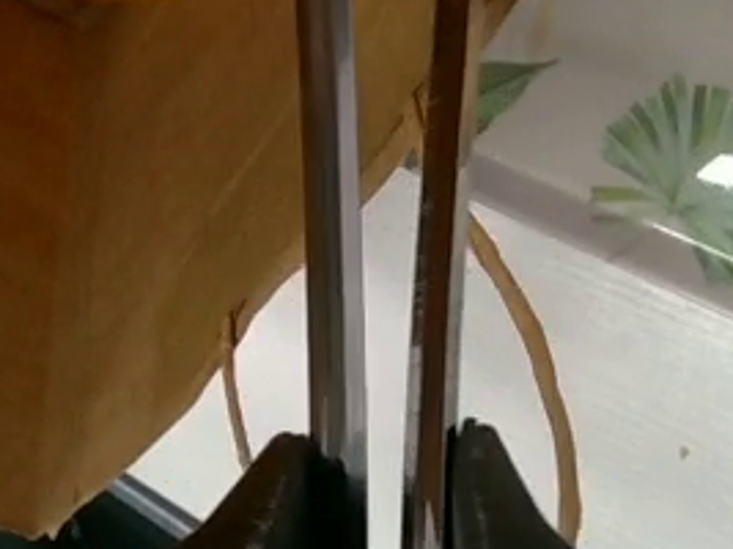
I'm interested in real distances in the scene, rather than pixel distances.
Length of the straight line joining point (x=726, y=275) and point (x=723, y=292)?
0.006 m
Tell me how far into the scene point (x=726, y=275) sits, measured from the camera.
0.345 m
Work out how far point (x=28, y=468) is from the camera's viewpoint.
0.281 m
